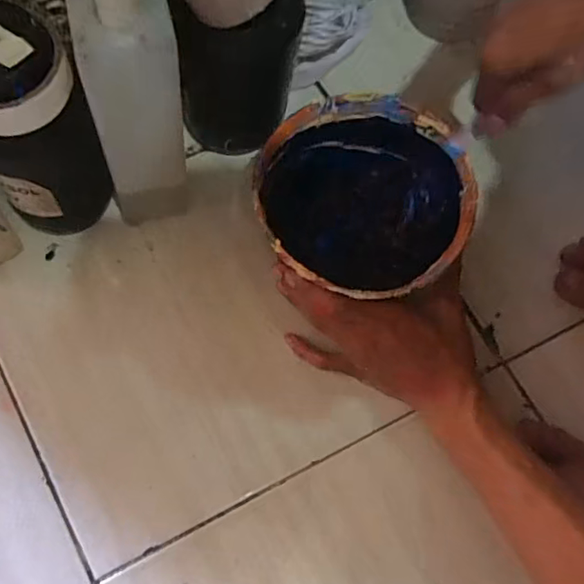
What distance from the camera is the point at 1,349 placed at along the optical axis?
414mm

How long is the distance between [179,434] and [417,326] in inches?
8.36

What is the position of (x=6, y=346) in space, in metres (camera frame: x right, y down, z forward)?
(-0.254, 0.048, 0.416)

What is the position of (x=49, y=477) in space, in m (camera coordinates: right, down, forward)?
(-0.204, 0.156, 0.384)

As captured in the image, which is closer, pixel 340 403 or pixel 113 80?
pixel 113 80

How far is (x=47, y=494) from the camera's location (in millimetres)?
380

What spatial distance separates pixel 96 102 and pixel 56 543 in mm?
338

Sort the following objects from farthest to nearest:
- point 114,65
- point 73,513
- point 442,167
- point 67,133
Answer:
point 442,167 → point 67,133 → point 73,513 → point 114,65

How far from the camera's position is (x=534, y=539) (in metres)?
0.34

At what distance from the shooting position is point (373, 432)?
44.2 centimetres

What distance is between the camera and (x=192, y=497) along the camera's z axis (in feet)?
1.31

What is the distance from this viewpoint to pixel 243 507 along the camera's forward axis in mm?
405

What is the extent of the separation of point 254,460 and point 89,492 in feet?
0.47

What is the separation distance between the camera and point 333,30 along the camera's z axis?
517mm

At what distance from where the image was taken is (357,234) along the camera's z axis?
46.0cm

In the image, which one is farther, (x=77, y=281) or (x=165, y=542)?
(x=77, y=281)

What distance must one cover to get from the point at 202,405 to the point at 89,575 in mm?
167

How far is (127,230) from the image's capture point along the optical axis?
1.553 feet

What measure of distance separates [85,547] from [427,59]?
0.58 metres

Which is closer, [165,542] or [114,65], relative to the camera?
[114,65]

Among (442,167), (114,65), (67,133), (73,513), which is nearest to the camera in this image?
(114,65)

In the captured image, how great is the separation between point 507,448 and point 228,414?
0.21m

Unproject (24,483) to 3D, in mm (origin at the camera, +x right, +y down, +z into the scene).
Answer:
(-224, 161, 379)
